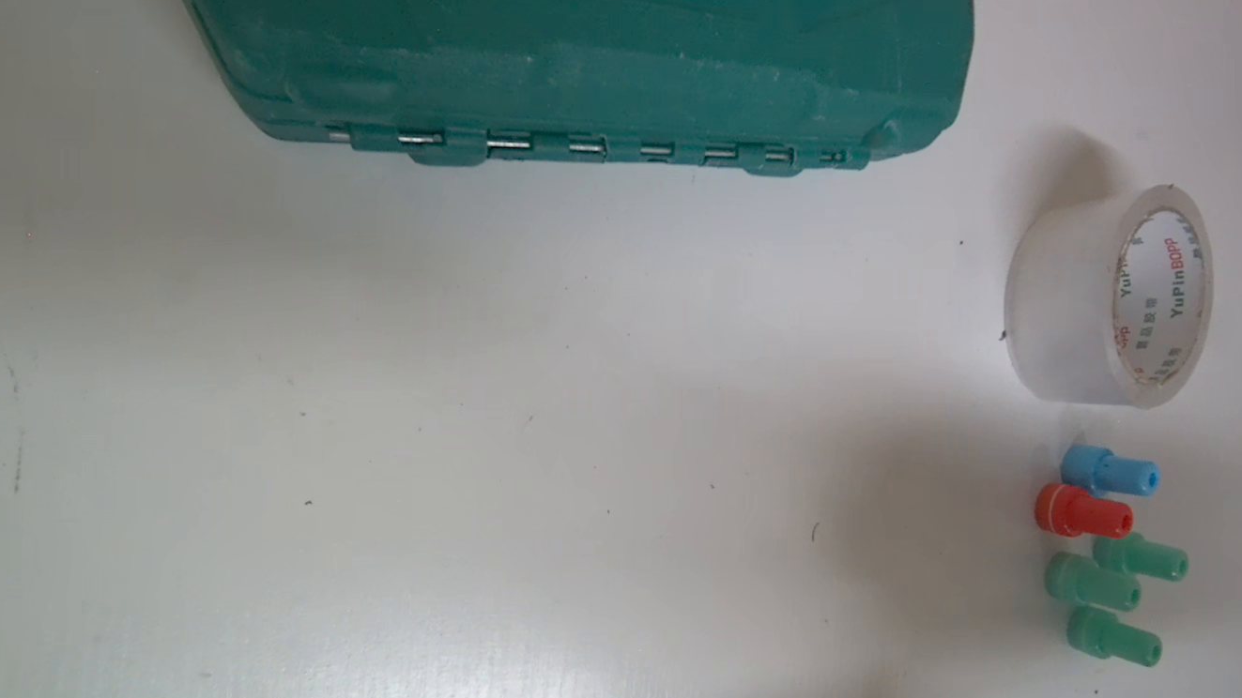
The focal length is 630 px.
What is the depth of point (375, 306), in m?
0.20
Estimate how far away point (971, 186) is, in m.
0.30
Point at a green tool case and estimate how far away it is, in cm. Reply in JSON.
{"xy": [450, 22], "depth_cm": 15.0}
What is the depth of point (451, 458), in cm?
21.2
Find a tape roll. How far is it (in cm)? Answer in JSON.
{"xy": [1107, 298], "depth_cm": 28.4}
